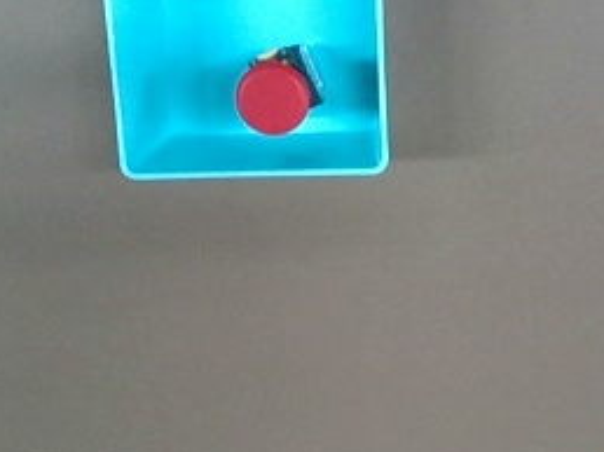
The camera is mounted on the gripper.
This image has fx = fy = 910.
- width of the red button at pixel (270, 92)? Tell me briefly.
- My estimate is 0.037m.
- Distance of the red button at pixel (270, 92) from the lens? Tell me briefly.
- About 0.467m.
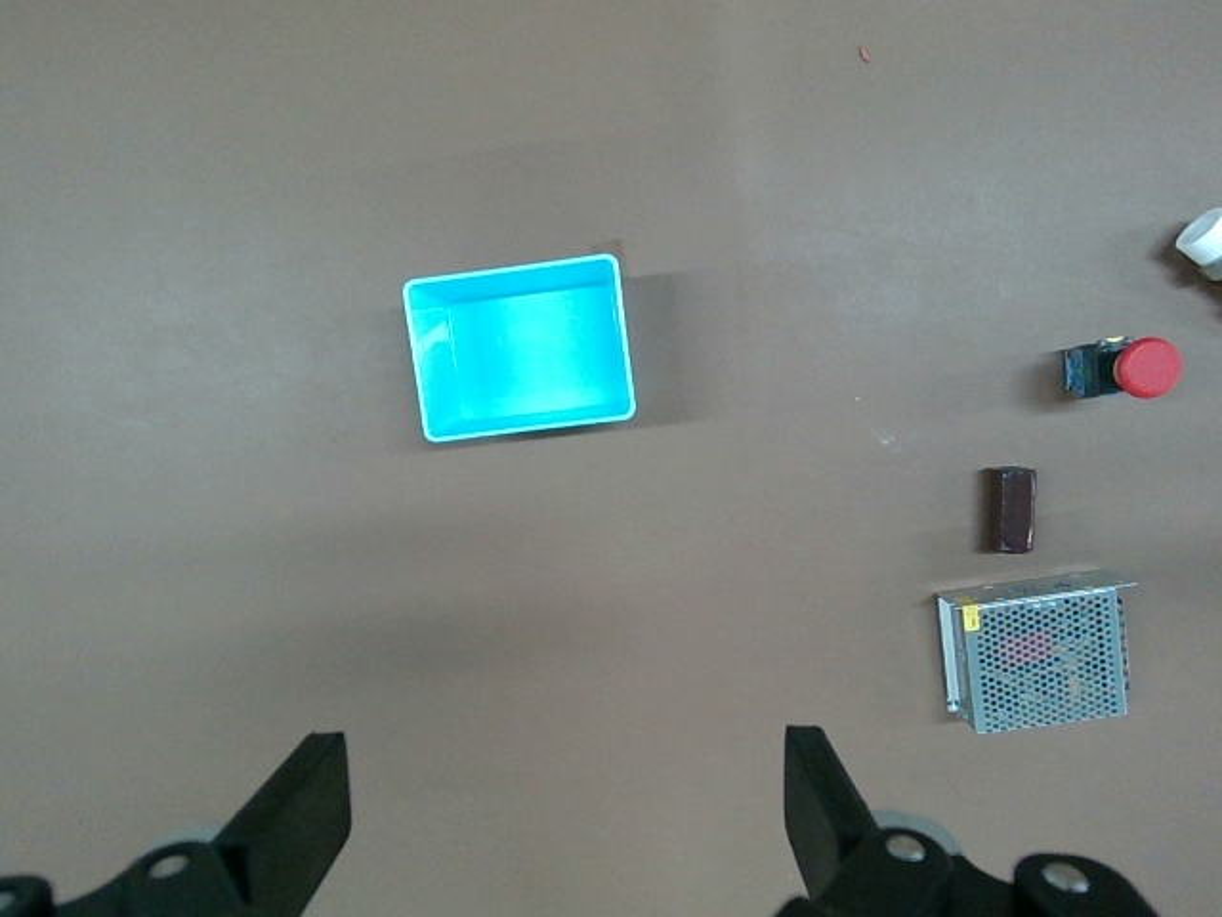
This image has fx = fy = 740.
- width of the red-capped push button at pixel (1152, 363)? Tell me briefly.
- My estimate is 0.041m.
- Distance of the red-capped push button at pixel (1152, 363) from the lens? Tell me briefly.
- About 0.464m.
